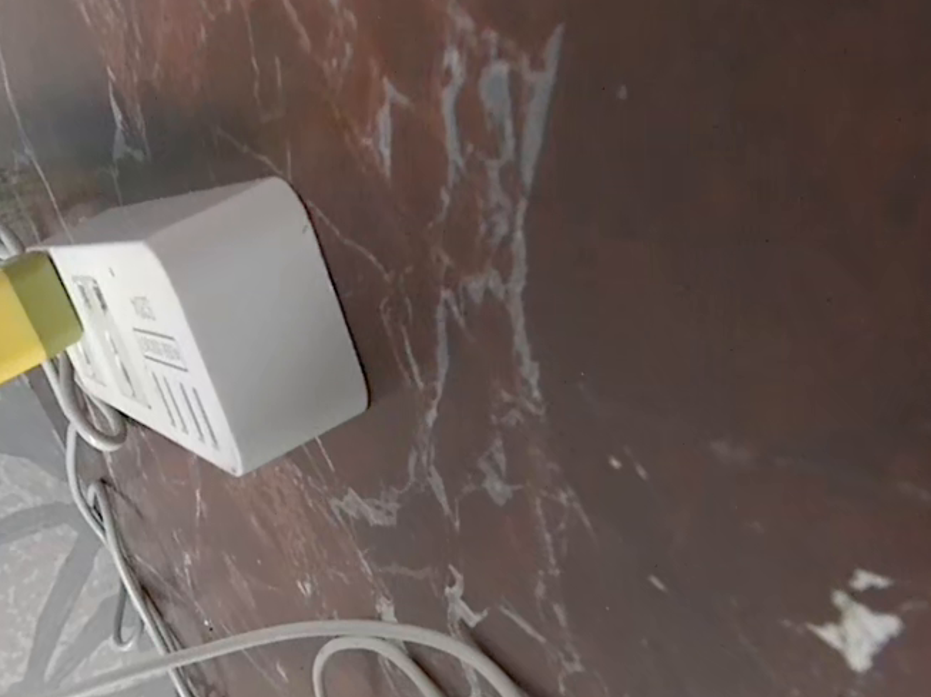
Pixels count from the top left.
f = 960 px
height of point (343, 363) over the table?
Its height is 0.000 m.
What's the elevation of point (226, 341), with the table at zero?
It's 0.025 m up.
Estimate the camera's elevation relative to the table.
It's 0.077 m up.
